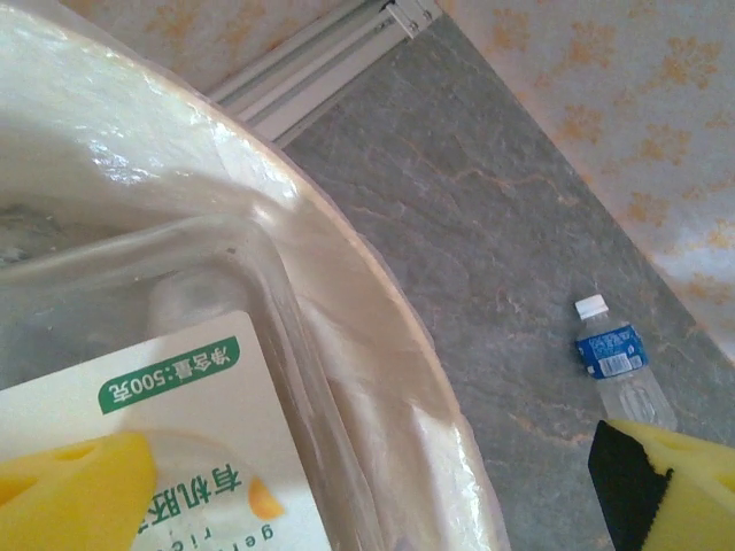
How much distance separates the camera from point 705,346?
about 25.0 inches
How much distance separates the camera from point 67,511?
about 2.8 inches
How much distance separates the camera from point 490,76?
about 21.9 inches
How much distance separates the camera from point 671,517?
about 2.7 inches
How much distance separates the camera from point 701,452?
about 2.8 inches
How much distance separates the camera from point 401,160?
about 18.8 inches
